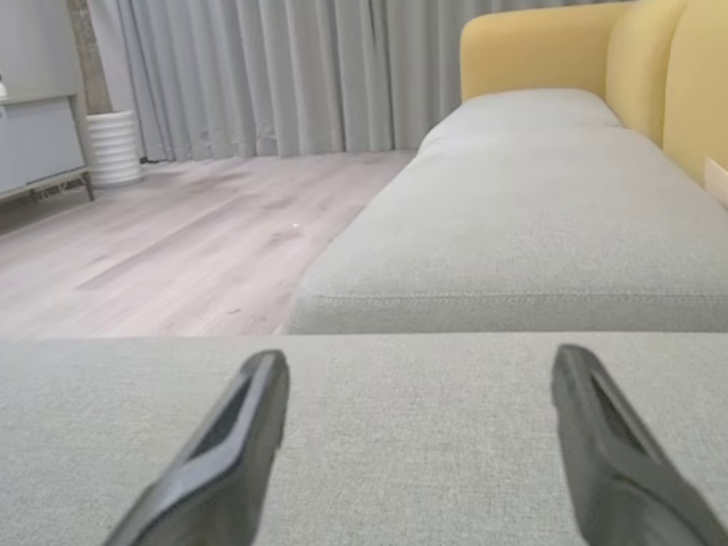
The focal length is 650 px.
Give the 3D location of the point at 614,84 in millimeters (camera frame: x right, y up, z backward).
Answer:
(859, 648, -2229)

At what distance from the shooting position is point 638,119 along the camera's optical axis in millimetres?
1712

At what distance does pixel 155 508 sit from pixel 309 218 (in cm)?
243.6

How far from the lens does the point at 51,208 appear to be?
3.146 metres

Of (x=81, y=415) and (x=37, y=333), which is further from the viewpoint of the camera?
(x=37, y=333)

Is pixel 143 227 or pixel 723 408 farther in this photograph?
pixel 143 227

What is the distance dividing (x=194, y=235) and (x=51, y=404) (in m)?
2.036

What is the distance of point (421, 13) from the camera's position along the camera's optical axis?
3.675 m

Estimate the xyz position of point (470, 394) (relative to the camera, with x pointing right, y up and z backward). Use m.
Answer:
(0.064, -0.073, -0.385)

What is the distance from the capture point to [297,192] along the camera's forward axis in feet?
9.711

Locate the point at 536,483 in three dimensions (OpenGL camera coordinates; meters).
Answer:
(0.081, -0.099, -0.297)

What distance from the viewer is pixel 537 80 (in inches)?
109.70

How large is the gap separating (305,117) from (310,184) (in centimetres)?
103.5

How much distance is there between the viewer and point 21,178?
2.791m

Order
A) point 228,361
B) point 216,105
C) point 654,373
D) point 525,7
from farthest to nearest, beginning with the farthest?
1. point 216,105
2. point 525,7
3. point 228,361
4. point 654,373

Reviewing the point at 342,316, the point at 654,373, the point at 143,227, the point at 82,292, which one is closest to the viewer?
the point at 654,373

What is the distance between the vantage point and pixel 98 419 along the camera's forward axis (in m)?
0.409

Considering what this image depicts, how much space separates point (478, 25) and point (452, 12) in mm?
834

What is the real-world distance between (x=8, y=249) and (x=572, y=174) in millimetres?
2178

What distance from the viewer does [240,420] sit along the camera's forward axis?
0.092 meters

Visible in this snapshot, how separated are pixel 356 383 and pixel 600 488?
34.4cm

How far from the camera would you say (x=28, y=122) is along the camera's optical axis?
9.264 feet

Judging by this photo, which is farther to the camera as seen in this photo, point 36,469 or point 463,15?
point 463,15
